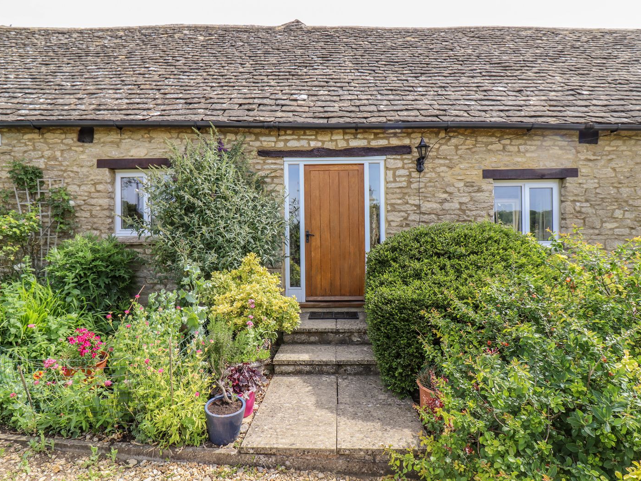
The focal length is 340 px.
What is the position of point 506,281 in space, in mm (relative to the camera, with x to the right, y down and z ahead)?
(1570, 349, 2872)

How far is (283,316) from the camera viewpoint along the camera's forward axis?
4318mm

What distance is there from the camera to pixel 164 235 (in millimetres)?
4873

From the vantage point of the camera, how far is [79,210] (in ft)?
20.2

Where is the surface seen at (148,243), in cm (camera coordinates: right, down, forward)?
(-269, 5, 545)

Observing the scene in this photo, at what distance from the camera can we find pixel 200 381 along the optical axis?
10.3 feet

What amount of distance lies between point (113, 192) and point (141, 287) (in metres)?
1.78

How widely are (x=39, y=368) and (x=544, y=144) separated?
25.7ft

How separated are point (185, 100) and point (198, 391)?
5317 mm

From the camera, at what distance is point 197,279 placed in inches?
187

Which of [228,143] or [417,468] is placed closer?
[417,468]

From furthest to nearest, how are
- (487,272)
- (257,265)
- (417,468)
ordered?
(257,265)
(487,272)
(417,468)

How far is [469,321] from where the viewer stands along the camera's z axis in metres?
3.02

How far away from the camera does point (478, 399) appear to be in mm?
2313

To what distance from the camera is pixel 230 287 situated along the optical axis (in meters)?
4.36

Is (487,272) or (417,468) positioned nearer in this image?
(417,468)

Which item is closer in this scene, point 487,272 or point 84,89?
point 487,272

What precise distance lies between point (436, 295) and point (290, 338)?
7.37ft

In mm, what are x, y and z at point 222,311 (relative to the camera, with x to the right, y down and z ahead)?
(-1133, 823, 4004)

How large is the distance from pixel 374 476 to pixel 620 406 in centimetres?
182

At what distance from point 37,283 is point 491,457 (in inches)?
224

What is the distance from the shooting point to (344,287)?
6196 mm

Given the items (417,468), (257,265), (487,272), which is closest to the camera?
(417,468)
